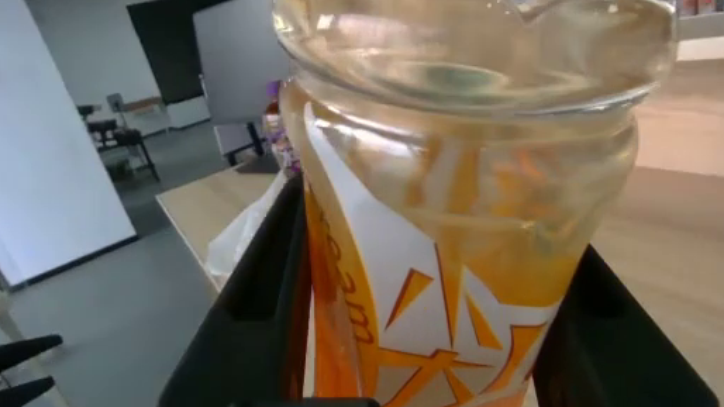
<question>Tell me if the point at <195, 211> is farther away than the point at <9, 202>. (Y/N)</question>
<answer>N</answer>
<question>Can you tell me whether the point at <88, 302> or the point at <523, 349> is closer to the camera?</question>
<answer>the point at <523, 349></answer>
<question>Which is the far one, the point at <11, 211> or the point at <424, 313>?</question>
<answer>the point at <11, 211></answer>
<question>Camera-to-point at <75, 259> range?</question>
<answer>approx. 3.24 m</answer>
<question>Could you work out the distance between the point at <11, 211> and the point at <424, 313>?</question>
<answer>approx. 3.69 m</answer>
